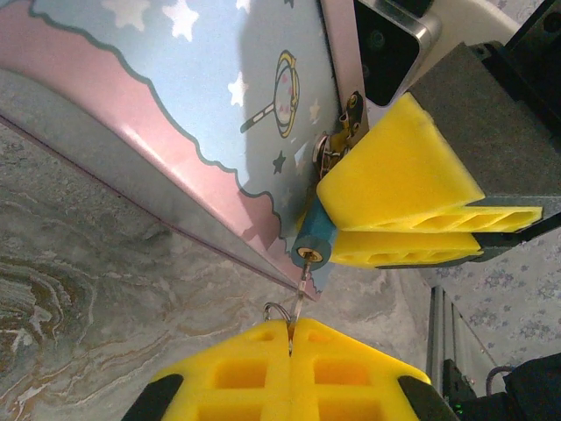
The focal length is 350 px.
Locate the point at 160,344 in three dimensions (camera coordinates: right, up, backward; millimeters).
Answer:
(-69, -75, -191)

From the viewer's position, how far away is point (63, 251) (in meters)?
0.18

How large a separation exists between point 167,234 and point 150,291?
0.05 meters

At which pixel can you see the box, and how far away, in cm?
(175, 105), 6.8 cm

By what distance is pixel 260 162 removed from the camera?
92 millimetres

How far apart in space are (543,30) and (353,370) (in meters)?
0.12

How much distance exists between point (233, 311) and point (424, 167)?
19.0 cm

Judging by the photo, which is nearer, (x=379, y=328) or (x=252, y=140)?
(x=252, y=140)

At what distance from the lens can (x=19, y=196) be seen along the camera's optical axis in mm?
178

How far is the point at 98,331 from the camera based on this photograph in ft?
0.56

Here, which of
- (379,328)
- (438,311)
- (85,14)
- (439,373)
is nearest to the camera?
(85,14)

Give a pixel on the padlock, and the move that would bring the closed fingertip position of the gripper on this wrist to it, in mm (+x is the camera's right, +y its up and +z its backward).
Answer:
[315,239], offset (8, 27, -7)

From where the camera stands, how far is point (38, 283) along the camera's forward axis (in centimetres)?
16.2

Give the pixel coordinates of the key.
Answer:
[301,285]

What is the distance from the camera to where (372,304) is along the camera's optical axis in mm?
415

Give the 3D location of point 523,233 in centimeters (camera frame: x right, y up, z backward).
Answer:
(8.8, -0.8, -12.5)

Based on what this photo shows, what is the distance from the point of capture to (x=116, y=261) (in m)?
0.20

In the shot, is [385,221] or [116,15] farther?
[385,221]

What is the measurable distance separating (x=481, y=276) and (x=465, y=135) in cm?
66.3

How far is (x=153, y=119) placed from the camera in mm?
66
